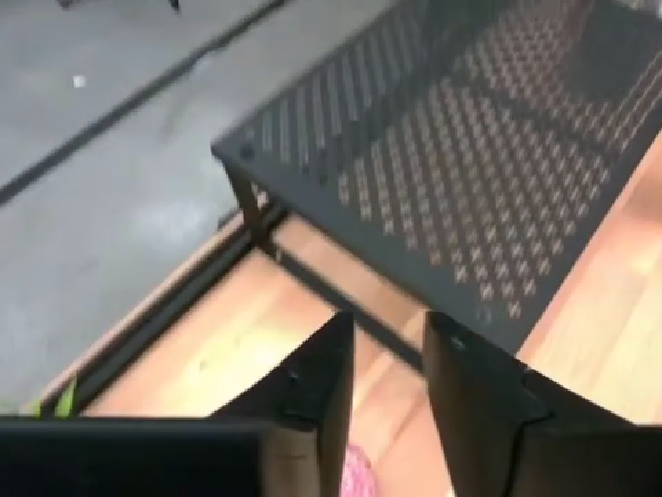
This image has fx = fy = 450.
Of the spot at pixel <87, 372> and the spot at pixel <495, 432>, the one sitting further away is the spot at pixel <87, 372>.
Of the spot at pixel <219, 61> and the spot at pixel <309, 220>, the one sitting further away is the spot at pixel <219, 61>.
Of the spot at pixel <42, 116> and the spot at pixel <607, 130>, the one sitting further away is the spot at pixel <42, 116>.
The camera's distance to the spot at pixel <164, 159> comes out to 1.557 meters.
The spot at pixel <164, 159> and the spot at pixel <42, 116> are 0.541 meters apart.
